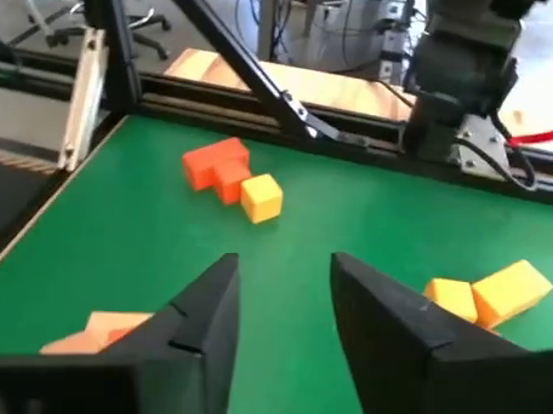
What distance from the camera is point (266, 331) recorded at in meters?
0.302

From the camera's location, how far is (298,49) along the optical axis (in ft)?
6.467

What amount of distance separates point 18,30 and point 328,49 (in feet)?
6.113

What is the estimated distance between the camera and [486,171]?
413mm

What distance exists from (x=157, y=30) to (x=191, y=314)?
238.1cm

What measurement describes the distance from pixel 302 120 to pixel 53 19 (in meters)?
2.609

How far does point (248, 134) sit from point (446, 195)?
0.221 meters

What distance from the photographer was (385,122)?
1.517 ft

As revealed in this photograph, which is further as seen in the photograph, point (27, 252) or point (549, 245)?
point (549, 245)

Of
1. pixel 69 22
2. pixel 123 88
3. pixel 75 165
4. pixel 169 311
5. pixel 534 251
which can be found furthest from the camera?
pixel 69 22

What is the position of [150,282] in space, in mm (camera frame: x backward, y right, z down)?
(-322, -104, 63)

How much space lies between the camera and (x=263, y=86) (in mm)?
404

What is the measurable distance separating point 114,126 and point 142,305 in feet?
0.780

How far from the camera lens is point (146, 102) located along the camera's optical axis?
467 mm

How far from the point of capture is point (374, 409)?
8.1 centimetres

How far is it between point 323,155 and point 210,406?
0.390 meters

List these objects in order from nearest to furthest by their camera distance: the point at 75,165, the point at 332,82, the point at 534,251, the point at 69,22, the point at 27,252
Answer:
the point at 27,252 < the point at 534,251 < the point at 75,165 < the point at 332,82 < the point at 69,22

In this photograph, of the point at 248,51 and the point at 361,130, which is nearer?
the point at 248,51

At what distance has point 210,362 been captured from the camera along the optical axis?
62 mm

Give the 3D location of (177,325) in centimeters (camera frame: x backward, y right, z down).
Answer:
(-6.5, -1.7, 2.0)

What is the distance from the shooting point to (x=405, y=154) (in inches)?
16.75

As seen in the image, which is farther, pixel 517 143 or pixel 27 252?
pixel 517 143

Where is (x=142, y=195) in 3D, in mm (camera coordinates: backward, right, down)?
(-385, -133, -11)
